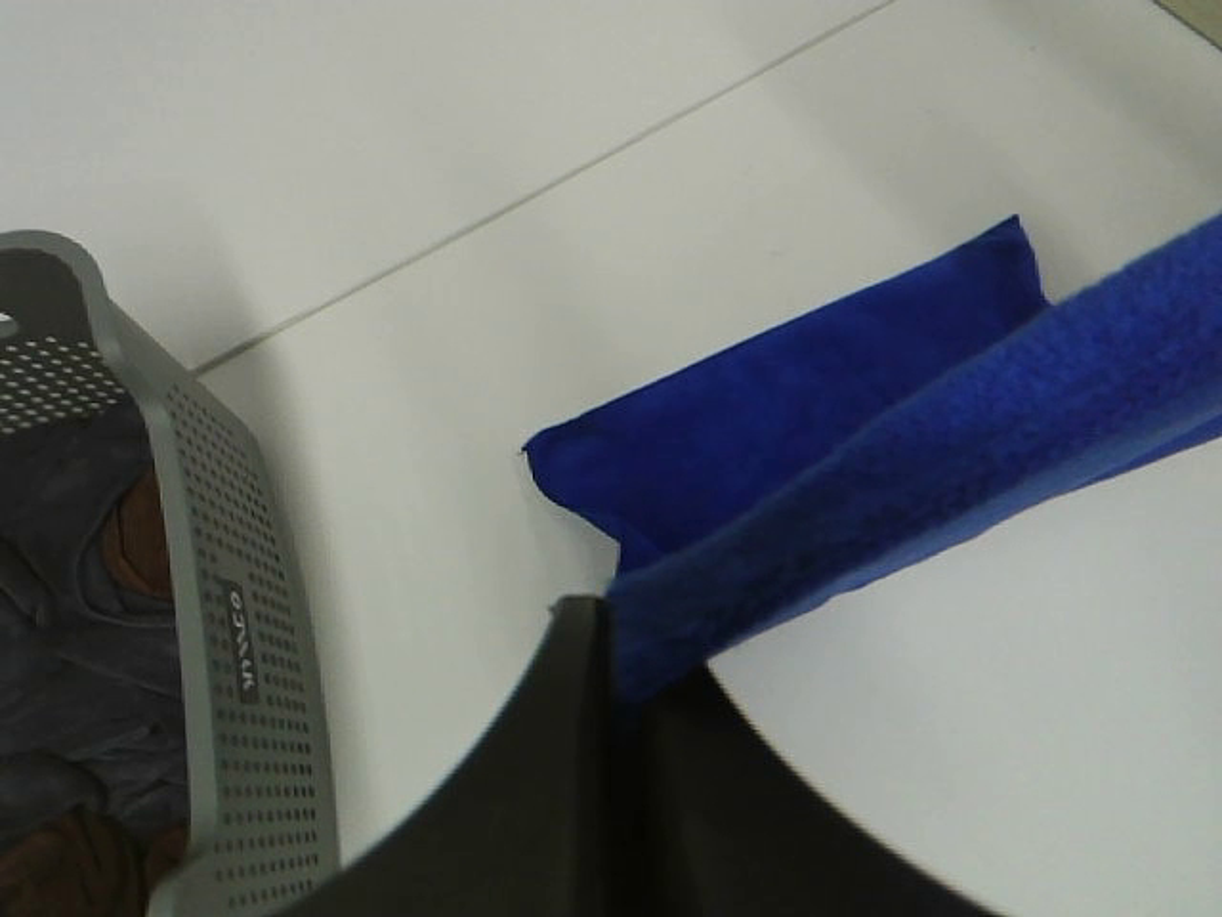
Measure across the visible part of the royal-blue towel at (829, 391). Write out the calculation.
Actual size ≈ 30.4 cm
Endpoints: (572, 508), (1041, 295)
Apparent size = √((1041 - 572)² + (508 - 295)²) = 515 px
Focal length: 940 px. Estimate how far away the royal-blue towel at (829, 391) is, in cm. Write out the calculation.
Distance = focal length · actual size / apparent size = 940 · 30.4 / 515 = 55.5 cm
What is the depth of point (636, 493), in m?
0.55
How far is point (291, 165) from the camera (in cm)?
66.4
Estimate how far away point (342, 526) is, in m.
0.56
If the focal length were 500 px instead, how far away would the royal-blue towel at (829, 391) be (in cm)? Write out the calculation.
Distance = focal length · actual size / apparent size = 500 · 30.4 / 515 = 29.5 cm
